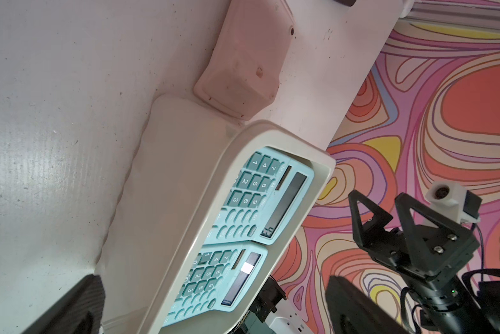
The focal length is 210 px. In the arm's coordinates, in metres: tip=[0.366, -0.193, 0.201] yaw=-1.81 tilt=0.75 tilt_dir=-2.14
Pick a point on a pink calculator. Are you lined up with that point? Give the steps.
Pink calculator: pixel (244, 54)
Where the gripper would land if lowered straight down: (97, 125)
Gap right in the image ≈ 0.161 m
Gap up in the image ≈ 0.037 m
Image right, in the arm's axes = (cos(yaw), sin(yaw)) = (cos(-1.81), sin(-1.81)) = (-0.237, -0.972)
Image up, in the arm's axes = (-sin(yaw), cos(yaw)) = (0.972, -0.237)
Move = gap right * image right + gap up * image up = 0.161 * (-0.237, -0.972) + 0.037 * (0.972, -0.237) = (-0.002, -0.165) m
New position = tip + move = (0.366, -0.193) + (-0.002, -0.165) = (0.364, -0.358) m
Distance to move = sqrt((-0.002)^2 + (-0.165)^2) = 0.165 m
Lined up (within 0.02 m)? 0.165 >= 0.02, so no
